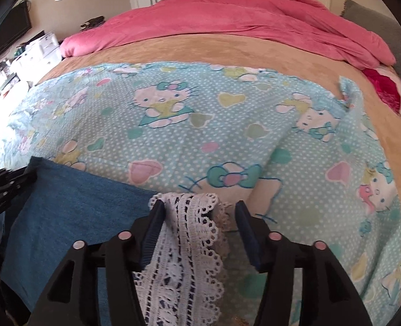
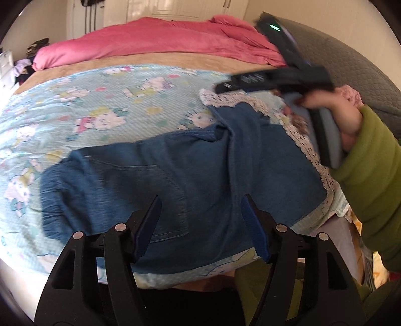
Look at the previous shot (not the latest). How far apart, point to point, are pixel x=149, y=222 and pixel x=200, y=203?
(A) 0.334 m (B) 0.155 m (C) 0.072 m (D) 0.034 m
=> D
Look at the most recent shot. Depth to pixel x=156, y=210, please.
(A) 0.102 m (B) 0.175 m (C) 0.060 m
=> A
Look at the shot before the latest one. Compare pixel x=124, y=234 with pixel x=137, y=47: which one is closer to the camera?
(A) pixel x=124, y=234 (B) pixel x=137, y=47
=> A
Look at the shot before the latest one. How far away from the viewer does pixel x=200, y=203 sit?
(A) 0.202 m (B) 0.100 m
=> B
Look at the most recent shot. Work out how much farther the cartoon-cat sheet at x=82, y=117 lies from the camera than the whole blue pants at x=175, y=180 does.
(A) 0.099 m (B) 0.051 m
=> B
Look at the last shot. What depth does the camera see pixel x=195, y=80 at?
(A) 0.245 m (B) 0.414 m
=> B
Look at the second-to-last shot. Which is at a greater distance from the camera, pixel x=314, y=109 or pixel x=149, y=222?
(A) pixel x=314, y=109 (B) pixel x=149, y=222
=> A
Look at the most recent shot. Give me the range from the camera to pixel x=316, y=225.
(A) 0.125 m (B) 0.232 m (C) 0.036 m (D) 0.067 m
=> B
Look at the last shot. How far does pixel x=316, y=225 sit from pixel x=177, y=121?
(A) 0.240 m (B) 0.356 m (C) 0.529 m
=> B
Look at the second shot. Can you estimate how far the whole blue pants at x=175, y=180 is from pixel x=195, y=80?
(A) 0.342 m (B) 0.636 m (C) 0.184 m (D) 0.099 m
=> A
